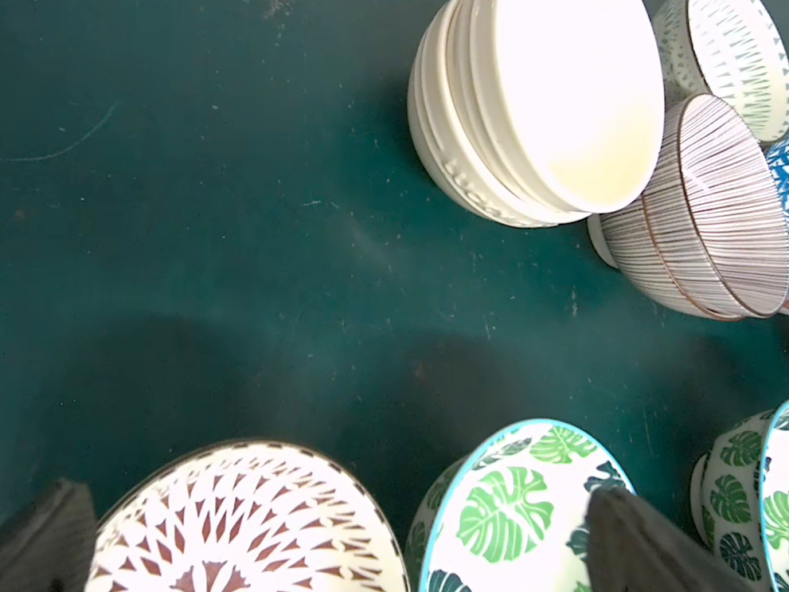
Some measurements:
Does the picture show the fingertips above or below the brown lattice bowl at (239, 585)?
Above
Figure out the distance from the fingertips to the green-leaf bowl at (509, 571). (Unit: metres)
0.19
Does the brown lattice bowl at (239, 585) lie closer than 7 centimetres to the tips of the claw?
No
